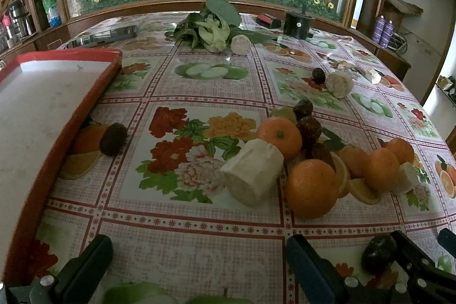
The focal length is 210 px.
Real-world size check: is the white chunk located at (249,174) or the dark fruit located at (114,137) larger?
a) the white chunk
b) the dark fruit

a

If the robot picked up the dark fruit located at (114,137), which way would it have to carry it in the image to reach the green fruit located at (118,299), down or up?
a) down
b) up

a

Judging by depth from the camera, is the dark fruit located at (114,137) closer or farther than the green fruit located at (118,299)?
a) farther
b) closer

a

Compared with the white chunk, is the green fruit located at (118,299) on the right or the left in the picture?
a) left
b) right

a

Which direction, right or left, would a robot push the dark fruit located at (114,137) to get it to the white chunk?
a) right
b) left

a

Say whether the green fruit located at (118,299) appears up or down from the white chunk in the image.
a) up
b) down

b

